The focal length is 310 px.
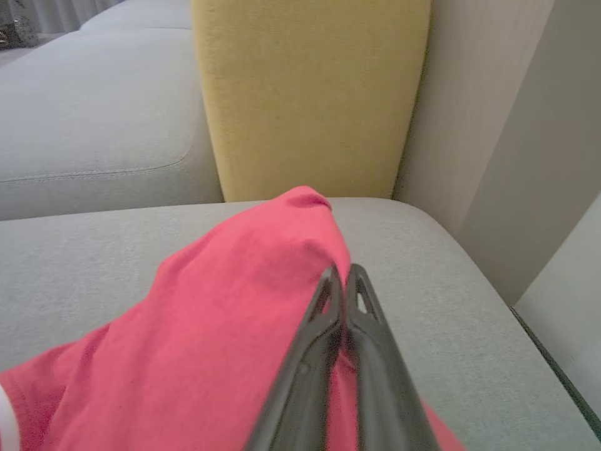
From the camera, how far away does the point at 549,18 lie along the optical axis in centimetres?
26.7

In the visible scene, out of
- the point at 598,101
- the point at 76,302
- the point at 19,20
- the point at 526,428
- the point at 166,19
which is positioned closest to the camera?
the point at 526,428

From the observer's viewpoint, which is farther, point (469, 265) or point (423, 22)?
point (423, 22)

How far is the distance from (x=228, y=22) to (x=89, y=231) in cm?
27.5

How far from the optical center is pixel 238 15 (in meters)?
0.372

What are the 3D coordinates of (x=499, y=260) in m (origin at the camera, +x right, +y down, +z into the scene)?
(0.345, 0.059, 0.493)

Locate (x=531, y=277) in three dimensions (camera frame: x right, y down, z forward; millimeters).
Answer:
(462, 103, 556)

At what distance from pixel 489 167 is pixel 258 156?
31.8 centimetres

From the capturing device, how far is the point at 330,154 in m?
0.485

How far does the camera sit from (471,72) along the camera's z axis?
369 mm

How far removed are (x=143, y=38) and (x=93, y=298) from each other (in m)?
1.161

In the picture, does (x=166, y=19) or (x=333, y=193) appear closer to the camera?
(x=333, y=193)

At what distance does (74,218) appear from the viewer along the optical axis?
36.6 centimetres

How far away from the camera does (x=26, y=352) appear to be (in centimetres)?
22.1

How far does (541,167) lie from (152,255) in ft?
1.564

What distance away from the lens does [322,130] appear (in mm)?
458

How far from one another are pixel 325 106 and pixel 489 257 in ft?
1.178

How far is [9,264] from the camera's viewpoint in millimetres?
294

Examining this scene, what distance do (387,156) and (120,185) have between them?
0.427 m

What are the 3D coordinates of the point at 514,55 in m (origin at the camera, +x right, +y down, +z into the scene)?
(0.226, -0.181, 0.308)

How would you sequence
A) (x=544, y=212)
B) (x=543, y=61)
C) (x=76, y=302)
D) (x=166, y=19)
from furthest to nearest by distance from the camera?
(x=166, y=19), (x=544, y=212), (x=543, y=61), (x=76, y=302)

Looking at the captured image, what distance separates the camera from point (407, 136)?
522mm

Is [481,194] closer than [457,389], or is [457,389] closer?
[457,389]
